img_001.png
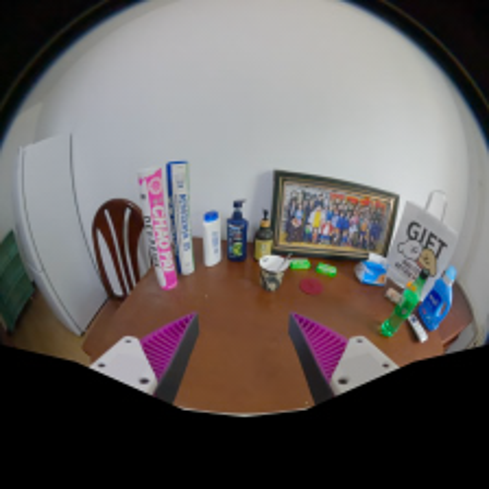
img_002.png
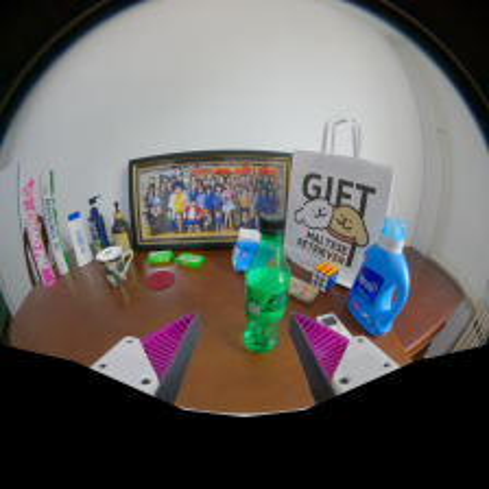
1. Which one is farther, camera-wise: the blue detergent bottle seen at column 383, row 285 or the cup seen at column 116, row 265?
The cup.
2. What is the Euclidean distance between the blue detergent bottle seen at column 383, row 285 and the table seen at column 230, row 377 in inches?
13.1 in.
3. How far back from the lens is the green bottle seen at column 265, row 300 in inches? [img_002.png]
9.7 in.
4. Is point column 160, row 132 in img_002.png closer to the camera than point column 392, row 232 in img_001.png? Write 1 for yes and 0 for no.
1
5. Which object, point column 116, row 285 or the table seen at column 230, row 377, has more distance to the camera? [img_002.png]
Point column 116, row 285.
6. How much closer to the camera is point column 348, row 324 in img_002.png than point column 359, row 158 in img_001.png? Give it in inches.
12.4 in.
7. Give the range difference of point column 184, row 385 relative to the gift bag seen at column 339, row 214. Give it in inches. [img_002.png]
-8.6 in.
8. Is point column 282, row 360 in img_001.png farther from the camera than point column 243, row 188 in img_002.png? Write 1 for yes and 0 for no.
0
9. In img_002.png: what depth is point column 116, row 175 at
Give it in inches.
24.6 in.
